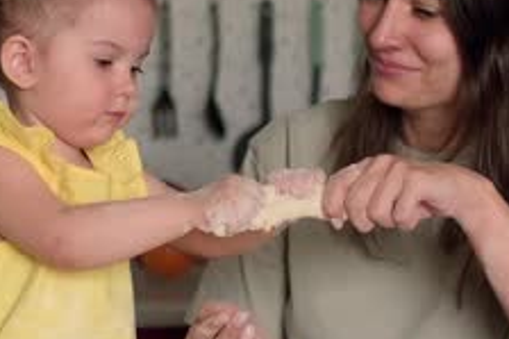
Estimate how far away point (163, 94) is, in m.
3.734
